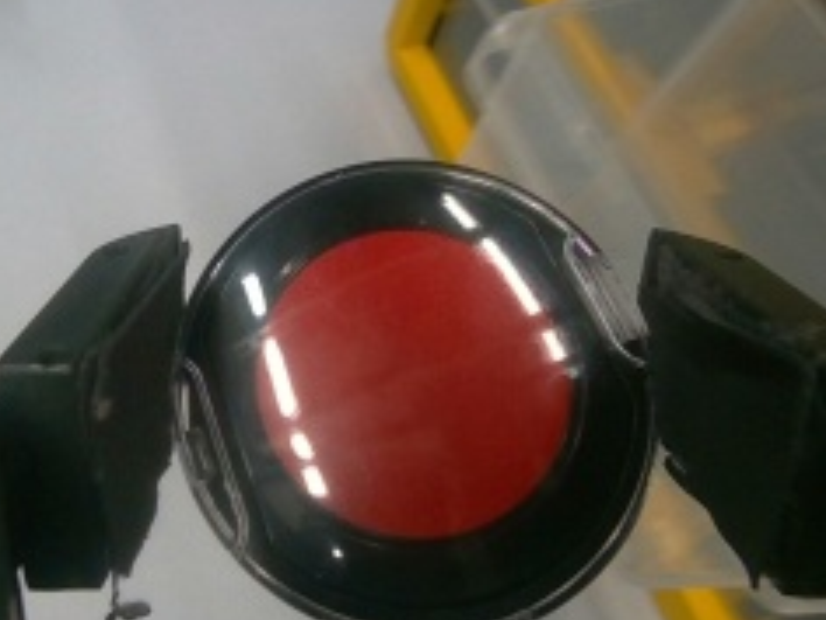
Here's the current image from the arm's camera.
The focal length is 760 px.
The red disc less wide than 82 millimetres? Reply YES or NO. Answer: YES
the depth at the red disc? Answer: approximately 81 millimetres
